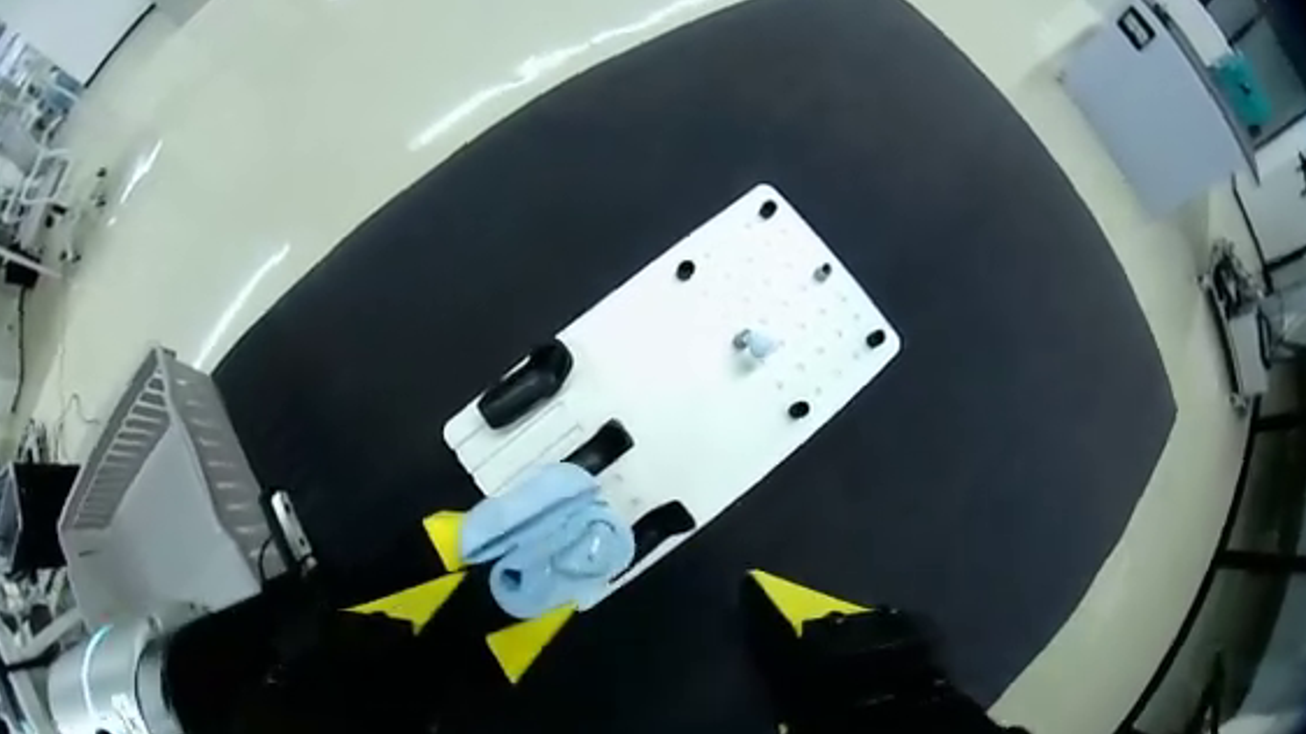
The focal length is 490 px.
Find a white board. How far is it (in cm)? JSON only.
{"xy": [661, 365], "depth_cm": 32.0}
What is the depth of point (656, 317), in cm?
32.4
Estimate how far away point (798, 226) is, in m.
0.330
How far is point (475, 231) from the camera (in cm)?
34.0
